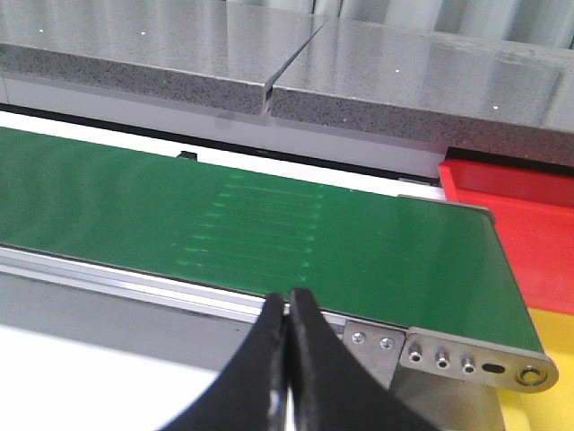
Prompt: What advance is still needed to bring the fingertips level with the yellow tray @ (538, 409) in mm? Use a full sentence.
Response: The along-axis distance from the fingertips to the yellow tray @ (538, 409) works out to 129 millimetres.

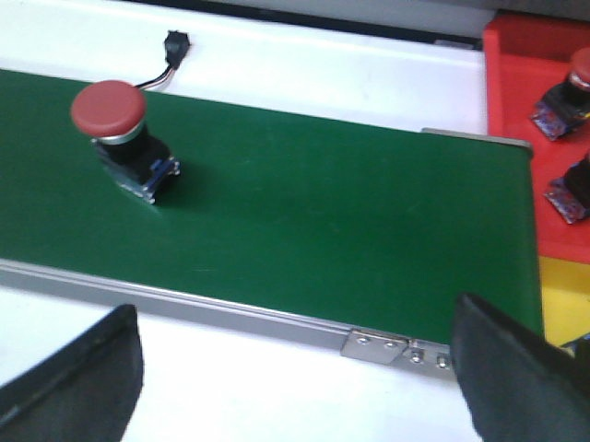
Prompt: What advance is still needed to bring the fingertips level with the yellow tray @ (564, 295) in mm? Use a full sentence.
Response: The along-axis distance from the fingertips to the yellow tray @ (564, 295) works out to 199 millimetres.

